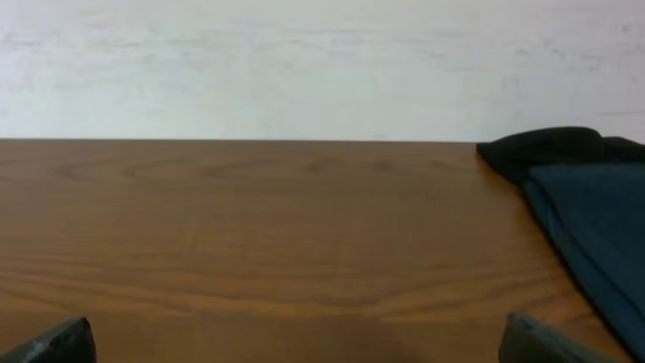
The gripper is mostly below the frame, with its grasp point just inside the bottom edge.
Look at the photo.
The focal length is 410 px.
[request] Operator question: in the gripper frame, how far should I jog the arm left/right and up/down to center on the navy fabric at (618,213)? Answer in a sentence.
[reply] To center the navy fabric at (618,213) on the tool axis, the gripper moves 30.9 centimeters right and 10.4 centimeters down.
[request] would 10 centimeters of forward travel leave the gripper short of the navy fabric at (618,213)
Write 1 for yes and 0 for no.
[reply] 1
